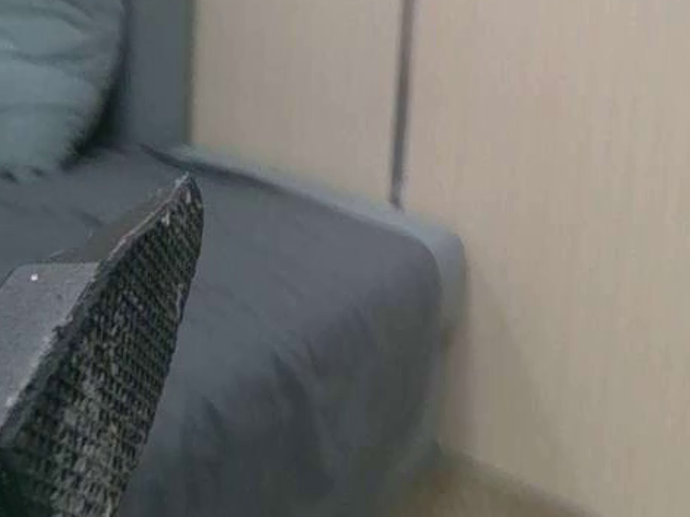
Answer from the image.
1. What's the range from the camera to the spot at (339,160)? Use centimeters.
117.8cm
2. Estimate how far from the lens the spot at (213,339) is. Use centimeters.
69.3cm
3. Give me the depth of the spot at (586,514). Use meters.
1.033m
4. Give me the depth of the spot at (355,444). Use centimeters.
86.1cm
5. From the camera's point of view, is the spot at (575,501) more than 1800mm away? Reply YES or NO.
NO
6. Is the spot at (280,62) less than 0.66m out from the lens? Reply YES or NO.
NO
